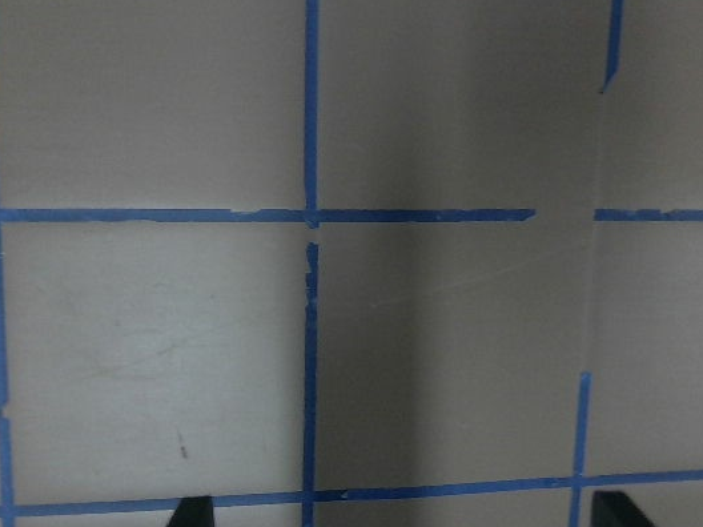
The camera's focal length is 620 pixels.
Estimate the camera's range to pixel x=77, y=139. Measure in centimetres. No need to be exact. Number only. 47
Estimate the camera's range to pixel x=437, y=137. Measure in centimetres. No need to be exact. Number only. 50
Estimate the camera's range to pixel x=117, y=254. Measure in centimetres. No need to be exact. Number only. 48
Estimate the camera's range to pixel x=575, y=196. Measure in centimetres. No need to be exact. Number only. 52
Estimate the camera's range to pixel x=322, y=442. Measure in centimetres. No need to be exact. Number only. 52
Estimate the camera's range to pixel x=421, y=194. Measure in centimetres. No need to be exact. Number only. 50
